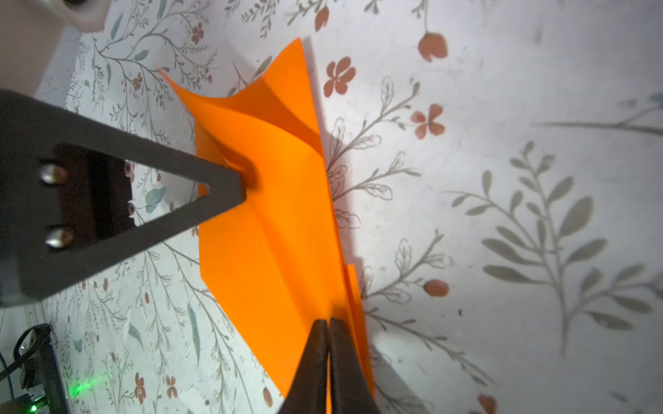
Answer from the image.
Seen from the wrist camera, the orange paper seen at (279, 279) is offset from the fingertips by 2.3 cm to the left.
